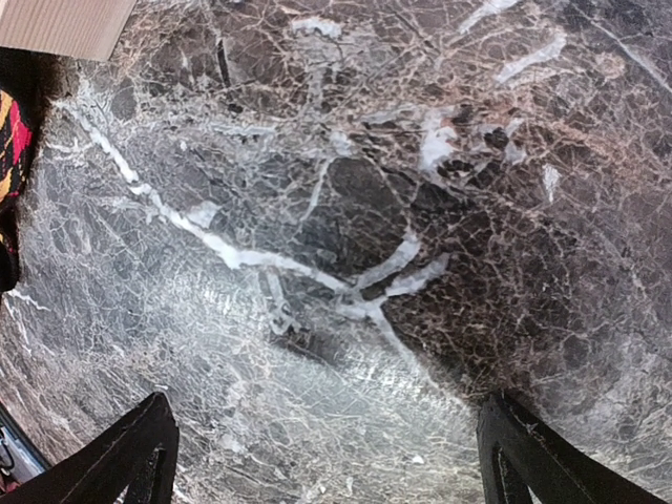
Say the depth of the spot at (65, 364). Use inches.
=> About 7.0 in
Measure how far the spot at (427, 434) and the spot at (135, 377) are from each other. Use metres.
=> About 0.132 m
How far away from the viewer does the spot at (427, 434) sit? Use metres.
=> About 0.103 m
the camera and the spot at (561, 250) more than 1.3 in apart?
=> Yes
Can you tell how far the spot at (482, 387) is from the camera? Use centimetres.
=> About 9.3 cm
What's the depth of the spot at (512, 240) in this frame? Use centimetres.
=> About 8.3 cm
